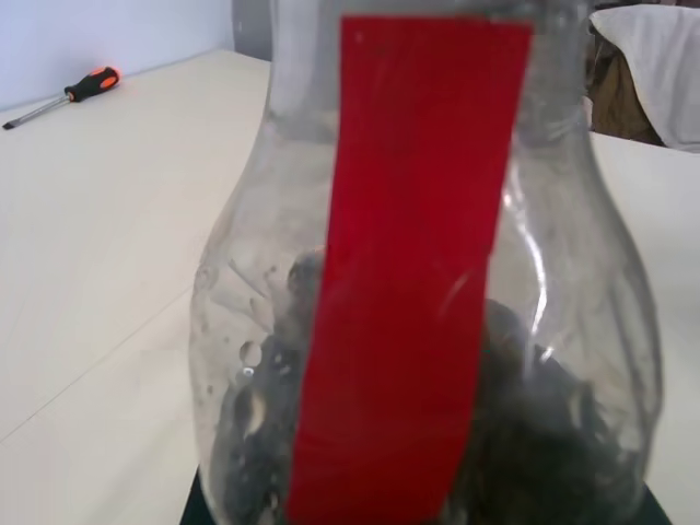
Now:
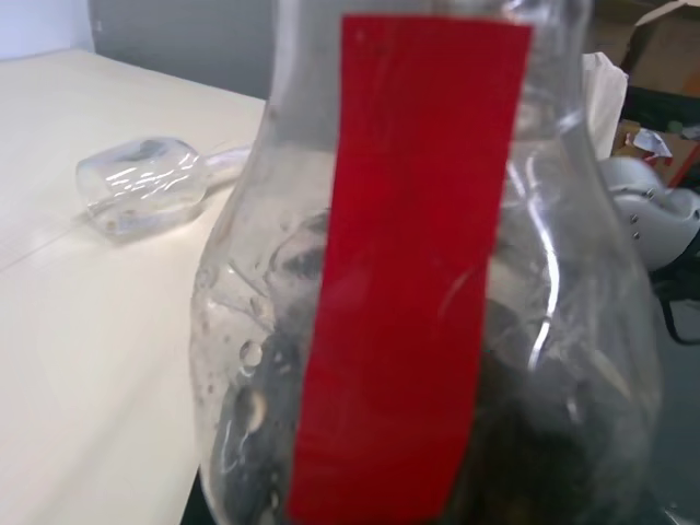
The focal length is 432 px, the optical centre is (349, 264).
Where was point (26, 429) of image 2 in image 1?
hidden
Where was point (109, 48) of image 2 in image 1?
[247, 47]
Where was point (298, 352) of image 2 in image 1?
on the gripper
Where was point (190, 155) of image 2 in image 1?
hidden
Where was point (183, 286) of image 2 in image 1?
hidden
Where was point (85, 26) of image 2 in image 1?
[226, 26]
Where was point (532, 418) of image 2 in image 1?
on the gripper
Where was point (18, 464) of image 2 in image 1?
hidden
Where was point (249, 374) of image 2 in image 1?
on the gripper
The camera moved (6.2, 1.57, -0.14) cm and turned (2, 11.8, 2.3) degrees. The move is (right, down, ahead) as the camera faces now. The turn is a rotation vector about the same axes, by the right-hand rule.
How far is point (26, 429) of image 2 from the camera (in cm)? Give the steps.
Same point in image 1: hidden, so can't triangulate
Depth ≈ 21.2 cm
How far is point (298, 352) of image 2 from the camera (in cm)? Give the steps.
Same point in image 1: it moves with the camera, so can't triangulate
Depth ≈ 6.5 cm
